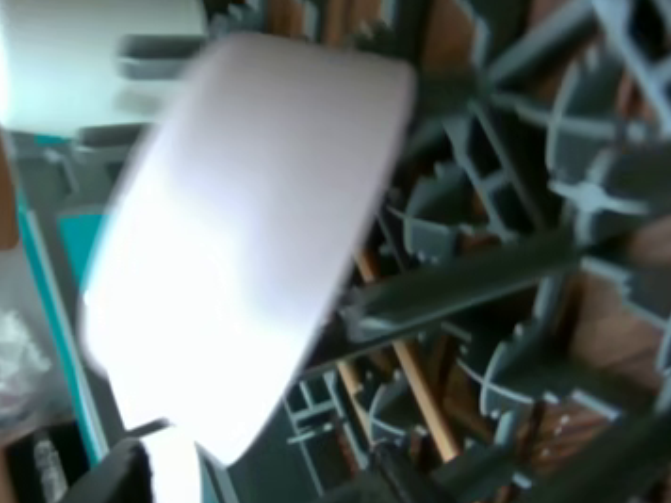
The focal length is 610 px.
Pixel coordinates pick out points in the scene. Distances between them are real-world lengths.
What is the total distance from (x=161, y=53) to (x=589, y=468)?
164 mm

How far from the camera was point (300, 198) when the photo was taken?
4.90 inches

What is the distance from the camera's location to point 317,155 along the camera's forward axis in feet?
0.411

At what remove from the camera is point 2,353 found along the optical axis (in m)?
0.574

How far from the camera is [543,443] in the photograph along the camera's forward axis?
203 mm

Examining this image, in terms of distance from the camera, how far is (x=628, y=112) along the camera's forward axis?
0.526 feet

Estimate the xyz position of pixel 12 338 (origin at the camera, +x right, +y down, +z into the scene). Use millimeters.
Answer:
(-324, 87, 577)

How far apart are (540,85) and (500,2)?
0.026 metres

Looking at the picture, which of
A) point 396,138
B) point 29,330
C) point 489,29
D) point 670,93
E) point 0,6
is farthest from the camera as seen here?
point 29,330

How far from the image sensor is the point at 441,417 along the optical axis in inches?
8.62

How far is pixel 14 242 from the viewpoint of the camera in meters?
0.650

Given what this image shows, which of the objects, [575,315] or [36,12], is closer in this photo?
[575,315]

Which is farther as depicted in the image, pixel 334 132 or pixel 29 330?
pixel 29 330

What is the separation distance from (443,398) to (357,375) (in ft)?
0.107

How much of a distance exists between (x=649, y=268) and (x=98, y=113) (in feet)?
0.641

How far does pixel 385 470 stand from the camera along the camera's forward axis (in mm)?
84

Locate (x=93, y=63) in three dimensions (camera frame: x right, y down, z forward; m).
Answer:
(-0.093, -0.073, 0.225)

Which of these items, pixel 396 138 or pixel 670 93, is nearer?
pixel 396 138

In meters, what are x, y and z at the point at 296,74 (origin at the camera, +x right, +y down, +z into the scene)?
(-0.009, -0.039, 0.135)

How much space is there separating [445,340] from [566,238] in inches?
2.53

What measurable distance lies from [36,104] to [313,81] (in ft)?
0.483

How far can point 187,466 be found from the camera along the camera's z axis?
249mm

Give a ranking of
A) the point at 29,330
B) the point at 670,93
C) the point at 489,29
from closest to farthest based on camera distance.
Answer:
the point at 670,93 → the point at 489,29 → the point at 29,330
